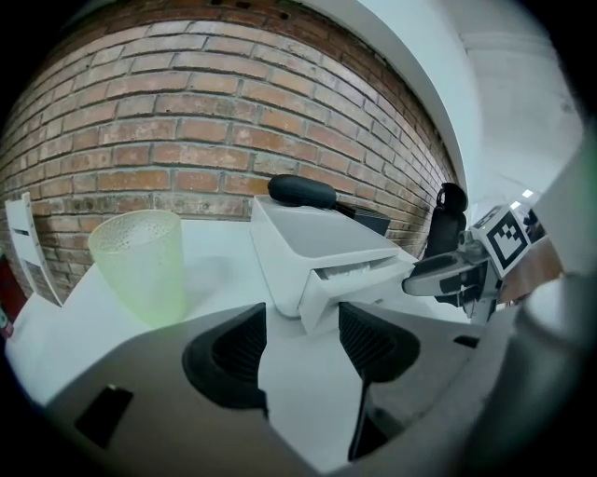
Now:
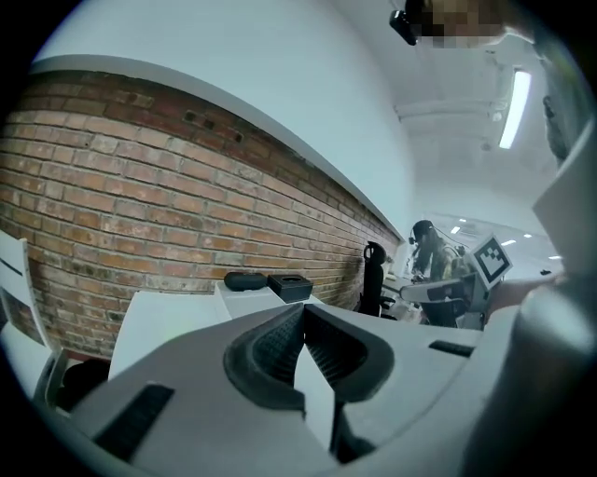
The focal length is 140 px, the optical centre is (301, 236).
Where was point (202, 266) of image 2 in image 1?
[235, 175]
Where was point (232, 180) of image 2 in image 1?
[280, 55]
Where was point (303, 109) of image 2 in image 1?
out of view
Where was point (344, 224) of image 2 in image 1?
[420, 154]
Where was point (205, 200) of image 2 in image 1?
[240, 78]
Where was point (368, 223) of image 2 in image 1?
[442, 163]
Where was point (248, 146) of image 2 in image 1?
[299, 24]
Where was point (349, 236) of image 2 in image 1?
[423, 172]
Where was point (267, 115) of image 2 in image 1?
out of view
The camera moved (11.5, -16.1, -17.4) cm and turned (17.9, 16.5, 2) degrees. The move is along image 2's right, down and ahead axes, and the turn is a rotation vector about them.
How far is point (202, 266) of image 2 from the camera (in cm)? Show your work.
In image 1: (235, 175)
Lens distortion: too large to triangulate
Depth by eye ≈ 45.3 cm
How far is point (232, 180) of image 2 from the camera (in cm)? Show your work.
In image 1: (280, 55)
Lens distortion: too large to triangulate
Depth by eye ≈ 47.0 cm
